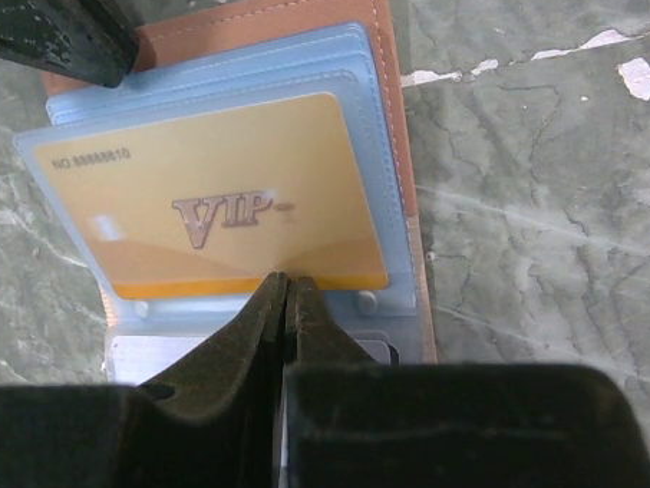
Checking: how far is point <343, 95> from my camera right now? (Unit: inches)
About 4.7 in.
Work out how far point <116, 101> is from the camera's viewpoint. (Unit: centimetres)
About 15.1 cm.
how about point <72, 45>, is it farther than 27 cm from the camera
Nope.
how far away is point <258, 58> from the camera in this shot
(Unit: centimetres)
About 13.3 cm.
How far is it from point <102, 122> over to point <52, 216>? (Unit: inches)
About 2.5 in.
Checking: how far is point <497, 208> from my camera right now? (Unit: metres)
About 0.135 m.
